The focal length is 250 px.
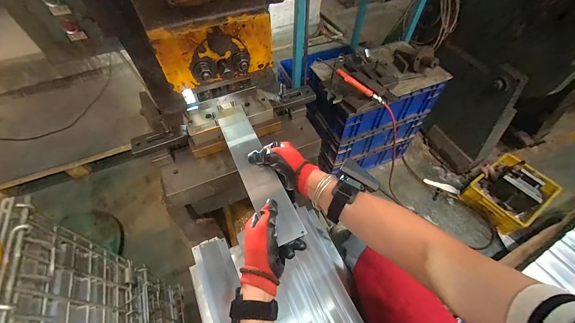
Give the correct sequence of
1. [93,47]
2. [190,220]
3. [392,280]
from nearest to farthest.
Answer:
[392,280]
[93,47]
[190,220]

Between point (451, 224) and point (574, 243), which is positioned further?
point (451, 224)

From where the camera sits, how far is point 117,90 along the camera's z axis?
1.273 metres

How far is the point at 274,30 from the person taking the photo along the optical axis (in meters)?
1.835

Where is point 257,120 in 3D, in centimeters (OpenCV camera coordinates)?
(-6.8, -9.4, 57.5)

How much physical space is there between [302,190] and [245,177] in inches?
4.30

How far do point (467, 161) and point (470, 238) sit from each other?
0.358 m

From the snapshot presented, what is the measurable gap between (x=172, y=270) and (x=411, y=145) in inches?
53.63

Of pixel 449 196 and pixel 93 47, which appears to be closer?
pixel 93 47

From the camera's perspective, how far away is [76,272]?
45.3 cm

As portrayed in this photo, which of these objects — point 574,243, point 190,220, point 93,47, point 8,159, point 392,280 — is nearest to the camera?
point 392,280

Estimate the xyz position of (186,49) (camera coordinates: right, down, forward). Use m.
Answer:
(-0.140, -0.156, 0.350)

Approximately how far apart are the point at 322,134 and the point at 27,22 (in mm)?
951

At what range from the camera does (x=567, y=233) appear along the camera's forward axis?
2.906 feet

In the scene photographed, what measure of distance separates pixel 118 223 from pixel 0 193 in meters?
0.543

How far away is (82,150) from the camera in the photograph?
1.270m

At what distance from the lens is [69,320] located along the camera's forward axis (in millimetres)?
406

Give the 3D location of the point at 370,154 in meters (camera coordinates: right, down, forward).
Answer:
(0.400, -0.036, 1.216)

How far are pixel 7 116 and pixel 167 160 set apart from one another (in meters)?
1.449

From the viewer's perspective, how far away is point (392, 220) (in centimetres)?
34.9

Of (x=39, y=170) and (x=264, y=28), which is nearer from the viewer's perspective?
(x=264, y=28)

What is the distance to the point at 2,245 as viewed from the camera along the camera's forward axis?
0.324 metres

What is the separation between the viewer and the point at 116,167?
51.70 inches
